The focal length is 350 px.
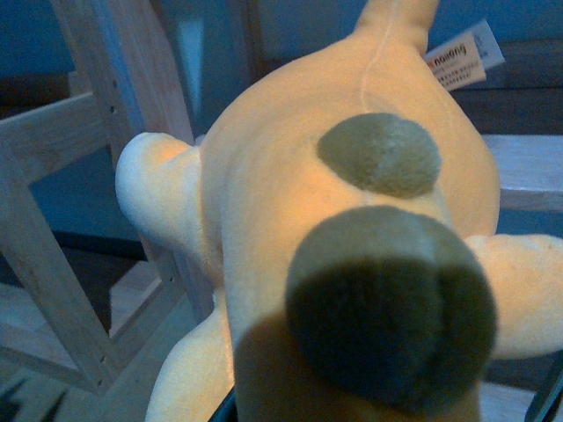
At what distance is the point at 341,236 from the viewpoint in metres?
0.073

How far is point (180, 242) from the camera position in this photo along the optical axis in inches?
5.08

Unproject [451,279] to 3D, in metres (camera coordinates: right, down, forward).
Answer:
(0.034, 0.013, 0.069)

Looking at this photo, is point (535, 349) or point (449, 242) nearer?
point (449, 242)

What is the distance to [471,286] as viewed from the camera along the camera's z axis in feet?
0.232

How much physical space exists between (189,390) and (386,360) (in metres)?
0.074

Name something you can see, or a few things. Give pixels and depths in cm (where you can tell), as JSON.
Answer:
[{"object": "orange-yellow plush toy", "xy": [290, 221]}, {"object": "brownish nub", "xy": [391, 303], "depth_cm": 6.4}]

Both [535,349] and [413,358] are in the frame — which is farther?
[535,349]

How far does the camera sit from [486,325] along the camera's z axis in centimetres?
7.0

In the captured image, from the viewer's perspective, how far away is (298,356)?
2.82 inches

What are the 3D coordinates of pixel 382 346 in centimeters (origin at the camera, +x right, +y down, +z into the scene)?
(1.8, 2.4, 6.3)

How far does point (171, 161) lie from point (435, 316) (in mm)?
111

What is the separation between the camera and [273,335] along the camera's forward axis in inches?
2.97

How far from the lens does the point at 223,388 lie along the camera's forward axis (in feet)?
0.360

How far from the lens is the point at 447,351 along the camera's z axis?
6.6 centimetres
